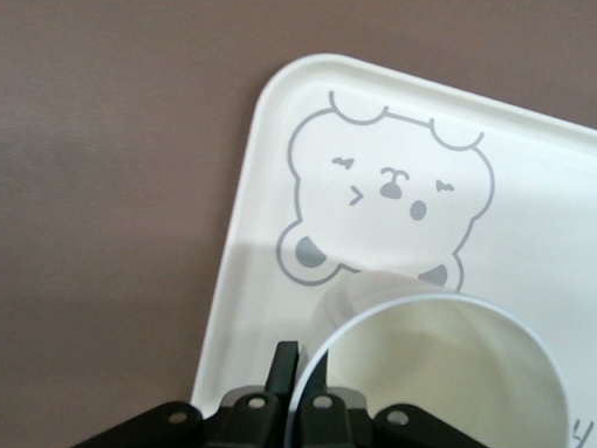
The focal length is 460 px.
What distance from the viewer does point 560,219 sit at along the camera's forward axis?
0.741 ft

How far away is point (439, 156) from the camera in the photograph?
215 millimetres

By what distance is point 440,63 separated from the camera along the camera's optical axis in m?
0.215

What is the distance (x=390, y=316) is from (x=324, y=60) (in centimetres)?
12.1

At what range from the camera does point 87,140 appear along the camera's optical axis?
203 mm

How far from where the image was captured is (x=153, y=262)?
210 mm

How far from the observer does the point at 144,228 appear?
208mm

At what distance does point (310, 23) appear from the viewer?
0.207m

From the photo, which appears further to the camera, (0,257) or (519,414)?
(0,257)

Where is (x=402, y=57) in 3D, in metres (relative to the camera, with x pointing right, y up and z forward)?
(0.050, 0.080, 0.212)

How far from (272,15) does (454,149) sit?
106 mm

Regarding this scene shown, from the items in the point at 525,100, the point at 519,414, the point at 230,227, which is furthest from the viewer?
the point at 525,100

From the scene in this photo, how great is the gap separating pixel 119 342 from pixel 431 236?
15.4cm

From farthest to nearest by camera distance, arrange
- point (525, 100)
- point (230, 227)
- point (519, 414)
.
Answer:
1. point (525, 100)
2. point (230, 227)
3. point (519, 414)

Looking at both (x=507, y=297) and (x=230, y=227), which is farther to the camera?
(x=507, y=297)

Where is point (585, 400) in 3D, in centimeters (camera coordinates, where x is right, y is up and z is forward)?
(15.7, -9.7, 23.8)

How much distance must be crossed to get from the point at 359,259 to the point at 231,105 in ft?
0.305

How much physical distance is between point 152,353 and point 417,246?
0.440ft

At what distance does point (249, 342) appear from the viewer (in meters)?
0.214

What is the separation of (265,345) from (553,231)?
6.18 inches

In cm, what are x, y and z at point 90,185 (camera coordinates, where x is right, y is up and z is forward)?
(-9.1, 1.7, 20.4)

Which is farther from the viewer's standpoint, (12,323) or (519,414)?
(12,323)

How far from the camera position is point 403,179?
0.704 feet
